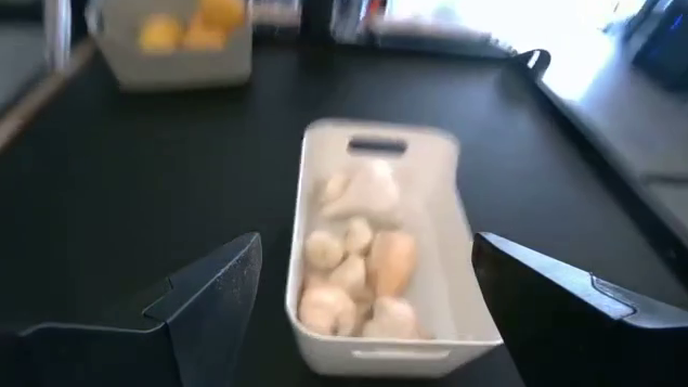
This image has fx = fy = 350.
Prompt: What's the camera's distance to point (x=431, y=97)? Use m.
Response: The depth is 0.522 m.

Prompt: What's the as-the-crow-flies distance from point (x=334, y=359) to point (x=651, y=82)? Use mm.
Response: Estimated: 3261 mm.

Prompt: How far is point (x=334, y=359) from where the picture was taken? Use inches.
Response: I'd say 8.6 in.

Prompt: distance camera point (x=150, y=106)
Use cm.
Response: 44.5 cm or so.

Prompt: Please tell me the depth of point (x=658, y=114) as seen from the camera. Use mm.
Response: Maybe 2192 mm.

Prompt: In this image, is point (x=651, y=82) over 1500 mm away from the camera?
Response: yes

